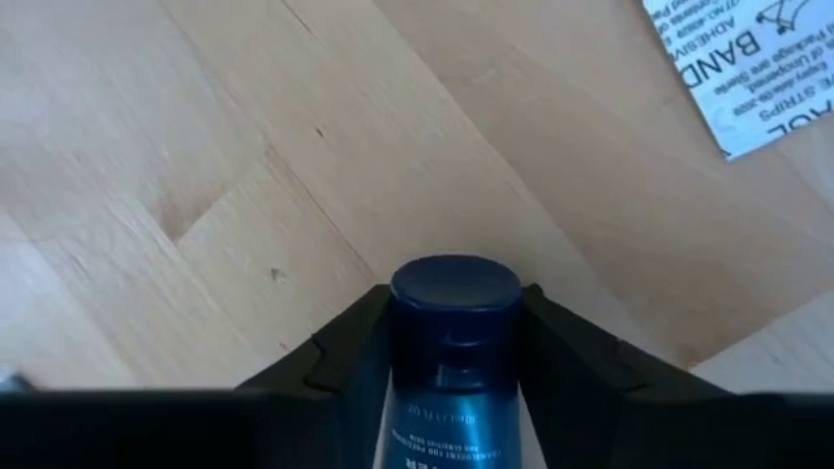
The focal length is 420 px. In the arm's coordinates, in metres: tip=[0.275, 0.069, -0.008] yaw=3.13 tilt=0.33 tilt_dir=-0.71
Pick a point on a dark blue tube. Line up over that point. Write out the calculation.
Dark blue tube: pixel (456, 292)
Spot straight below the gripper: (455, 304)
Offset right in the image: about 0.003 m
Offset up in the image: about 0.008 m
Image right, in the arm's axes = (cos(yaw), sin(yaw)) = (cos(3.13), sin(3.13)) = (-1.000, 0.012)
Image up, in the arm's axes = (-sin(yaw), cos(yaw)) = (-0.012, -1.000)
Move = offset right * image right + offset up * image up = 0.003 * (-1.000, 0.012) + 0.008 * (-0.012, -1.000) = (-0.003, -0.008) m
Goal = tip + move = (0.275, 0.069) + (-0.003, -0.008) = (0.272, 0.061) m
Distance to move = sqrt((-0.003)^2 + (-0.008)^2) = 0.009 m
Lined up already (within 0.02 m)? 0.009 < 0.02, so yes
